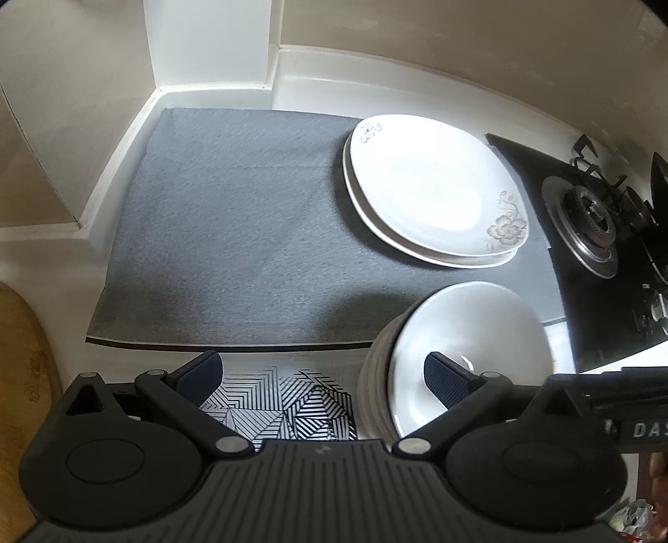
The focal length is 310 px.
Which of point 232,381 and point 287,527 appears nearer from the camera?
point 287,527

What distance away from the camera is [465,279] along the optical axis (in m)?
0.304

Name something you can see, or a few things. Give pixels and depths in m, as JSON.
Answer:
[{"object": "patterned sheet", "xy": [284, 401], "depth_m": 0.232}, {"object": "grey mat", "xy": [234, 233], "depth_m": 0.288}]

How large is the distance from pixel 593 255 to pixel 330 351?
441 mm

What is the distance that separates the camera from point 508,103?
1.508 ft

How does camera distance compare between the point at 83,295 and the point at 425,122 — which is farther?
the point at 425,122

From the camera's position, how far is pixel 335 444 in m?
0.061

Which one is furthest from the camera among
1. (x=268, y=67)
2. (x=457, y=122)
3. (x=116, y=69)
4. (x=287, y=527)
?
(x=457, y=122)

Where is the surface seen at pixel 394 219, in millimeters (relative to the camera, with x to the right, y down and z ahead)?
(61, -56, 282)

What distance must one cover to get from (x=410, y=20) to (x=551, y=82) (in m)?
0.322

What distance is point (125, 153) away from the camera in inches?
10.12

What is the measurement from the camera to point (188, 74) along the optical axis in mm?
299

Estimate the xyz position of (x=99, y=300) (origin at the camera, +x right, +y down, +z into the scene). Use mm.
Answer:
(-214, 20, 231)

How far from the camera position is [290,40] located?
38.6 cm

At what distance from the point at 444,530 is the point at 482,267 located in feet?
0.945

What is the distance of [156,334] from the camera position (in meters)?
0.232

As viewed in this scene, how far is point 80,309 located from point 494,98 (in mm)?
703

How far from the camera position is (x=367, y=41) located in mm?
394
